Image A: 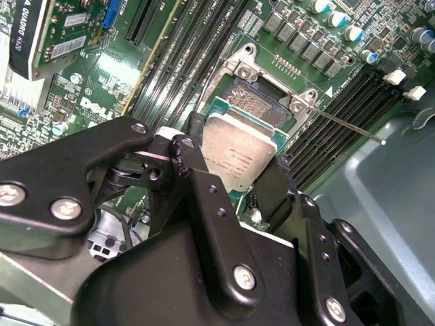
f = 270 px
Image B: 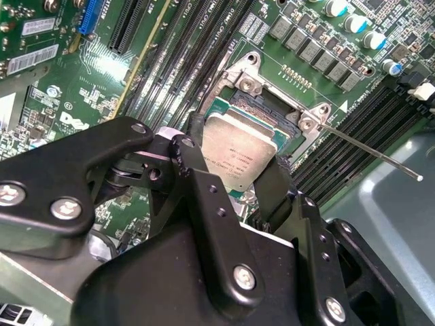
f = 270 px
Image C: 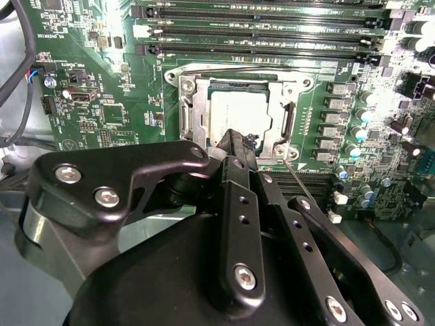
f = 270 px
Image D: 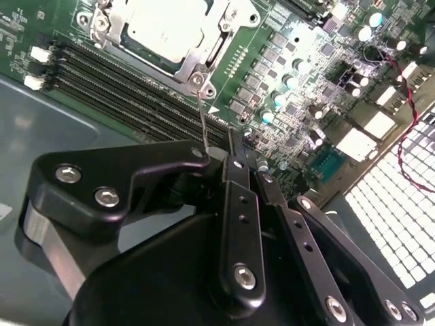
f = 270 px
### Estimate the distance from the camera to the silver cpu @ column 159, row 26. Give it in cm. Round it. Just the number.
17

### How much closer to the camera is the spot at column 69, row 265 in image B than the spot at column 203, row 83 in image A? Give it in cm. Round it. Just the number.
13

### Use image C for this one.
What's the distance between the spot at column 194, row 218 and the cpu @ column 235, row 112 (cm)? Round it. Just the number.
12

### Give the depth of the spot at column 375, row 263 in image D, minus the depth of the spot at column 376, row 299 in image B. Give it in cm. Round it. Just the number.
6

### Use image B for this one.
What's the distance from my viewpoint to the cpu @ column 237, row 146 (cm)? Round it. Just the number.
14

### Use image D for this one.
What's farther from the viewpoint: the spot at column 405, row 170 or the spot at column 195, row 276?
spot at column 405, row 170

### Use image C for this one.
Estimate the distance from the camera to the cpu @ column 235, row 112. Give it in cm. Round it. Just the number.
19

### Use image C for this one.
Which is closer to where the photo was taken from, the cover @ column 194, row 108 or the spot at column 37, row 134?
cover @ column 194, row 108

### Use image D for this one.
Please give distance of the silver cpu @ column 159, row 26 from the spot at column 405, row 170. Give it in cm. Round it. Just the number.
17

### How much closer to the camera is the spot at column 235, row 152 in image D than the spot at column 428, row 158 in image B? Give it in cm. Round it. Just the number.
3

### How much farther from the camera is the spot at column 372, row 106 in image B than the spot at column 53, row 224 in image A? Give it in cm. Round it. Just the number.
11

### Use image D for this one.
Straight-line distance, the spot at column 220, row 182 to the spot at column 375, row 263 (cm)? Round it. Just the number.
11

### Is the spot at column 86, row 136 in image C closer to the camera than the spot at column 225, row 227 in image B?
no

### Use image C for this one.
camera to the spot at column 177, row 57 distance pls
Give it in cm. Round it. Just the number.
18

